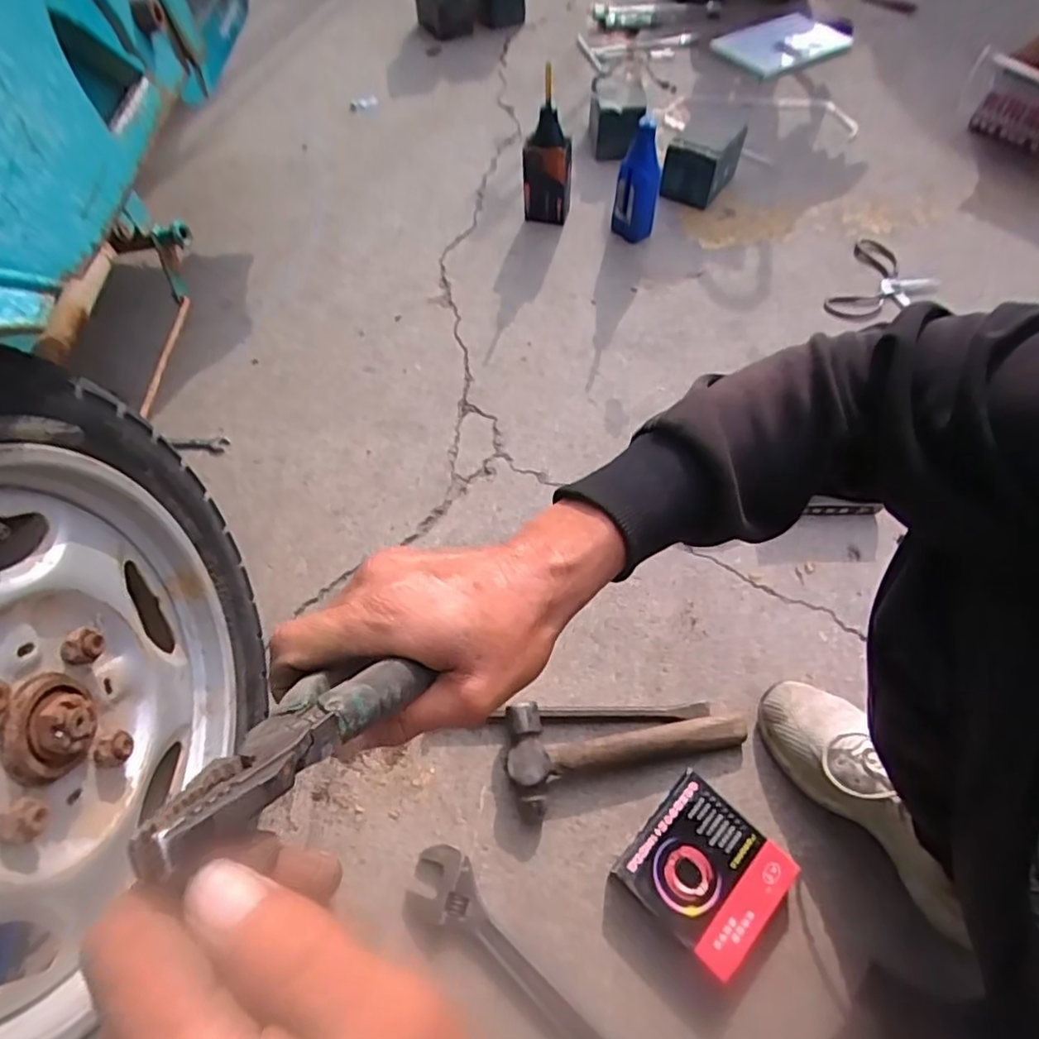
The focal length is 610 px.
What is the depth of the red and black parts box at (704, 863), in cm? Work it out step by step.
Edge pixels: (645, 822), (765, 928)
True size: about 15.2 cm
Size in pixels = sqrt((765 - 645)^2 + (928 - 822)^2) = 160 px
Depth = focal length * true size / size in pixels = 610 * 15.2 / 160 = 58.0 cm
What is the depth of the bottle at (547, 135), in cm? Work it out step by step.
Edge pixels: (547, 62), (547, 224)
True size: about 29.1 cm
Size in pixels = 224 - 62 = 162 px
Depth = focal length * true size / size in pixels = 610 * 29.1 / 162 = 109.6 cm
